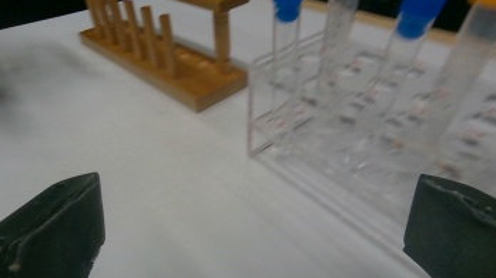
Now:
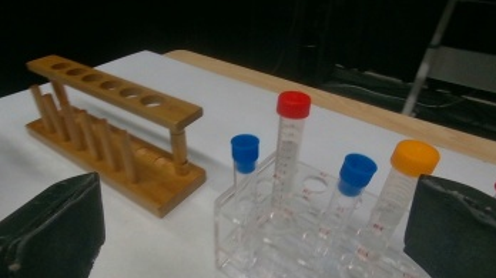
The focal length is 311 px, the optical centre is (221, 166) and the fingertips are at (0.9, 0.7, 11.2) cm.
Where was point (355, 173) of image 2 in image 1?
[420, 2]
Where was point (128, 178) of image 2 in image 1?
[169, 74]
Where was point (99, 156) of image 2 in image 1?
[143, 55]
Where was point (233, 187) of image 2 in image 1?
[271, 52]
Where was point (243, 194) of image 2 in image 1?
[283, 63]
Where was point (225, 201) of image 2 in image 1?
[262, 65]
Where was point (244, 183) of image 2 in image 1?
[285, 51]
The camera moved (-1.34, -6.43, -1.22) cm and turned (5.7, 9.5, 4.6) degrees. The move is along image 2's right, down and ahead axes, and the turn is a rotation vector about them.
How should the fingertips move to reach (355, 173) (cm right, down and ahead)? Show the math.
Match in image 1: (420, 2)
Lens distortion: small
Corrected for the turn = (420, 2) rotated by (-5.7, -9.5, -4.6) degrees = (336, 39)
Parallax in y = 39 - 173 = -134 px
Pixels from centre = 39 - 166 = -127 px
Depth = (focal length * move down - pixels from centre * move ahead) / parallax = (311 * (-6.43) - (-127) * (-1.22)) / (-134) = (-1999.73 - 154.94) / (-134) = -2154.67 / (-134) = 16.1 cm
Right of the camera = (x - centre x) * depth / focal length = (355 - 221) * 16.1 / 311 = 6.9 cm
Down from the camera = (y - centre y) * depth / focal length = (173 - 166) * 16.1 / 311 = 0.4 cm
From the fingertips = (right, down, depth) - fingertips = (6.9, 0.4, 16.1) - (0.9, 0.7, 11.2) = (6.0, -0.3, 4.9) cm
Is that point where the fingertips would close? no
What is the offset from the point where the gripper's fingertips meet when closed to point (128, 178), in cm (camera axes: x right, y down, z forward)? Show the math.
Match in image 1: (169, 74)
Lens distortion: small
Corrected for the turn = (169, 74) rotated by (-5.7, -9.5, -4.6) degrees = (110, 110)
Parallax in y = 110 - 178 = -68 px
Pixels from centre = 110 - 166 = -56 px
Depth = (focal length * move down - pixels from centre * move ahead) / parallax = (311 * (-6.43) - (-56) * (-1.22)) / (-68) = (-1999.73 - 68.32) / (-68) = -2068.05 / (-68) = 30.4 cm
Right of the camera = (x - centre x) * depth / focal length = (128 - 221) * 30.4 / 311 = -9.1 cm
Down from the camera = (y - centre y) * depth / focal length = (178 - 166) * 30.4 / 311 = 1.2 cm
From the fingertips = (right, down, depth) - fingertips = (-9.1, 1.2, 30.4) - (0.9, 0.7, 11.2) = (-10.0, 0.5, 19.2) cm
Is that point where the fingertips would close? no
